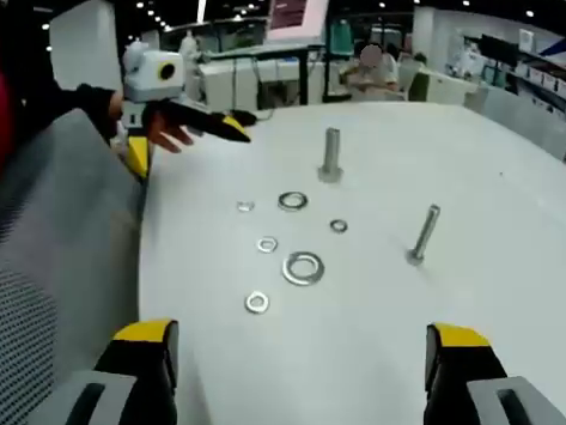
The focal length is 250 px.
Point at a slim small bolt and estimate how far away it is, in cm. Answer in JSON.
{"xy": [328, 174], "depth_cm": 31.9}
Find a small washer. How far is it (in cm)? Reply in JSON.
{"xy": [256, 303], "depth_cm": 18.6}
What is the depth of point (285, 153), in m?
0.395
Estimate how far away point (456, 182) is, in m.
0.331
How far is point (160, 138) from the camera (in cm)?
32.0
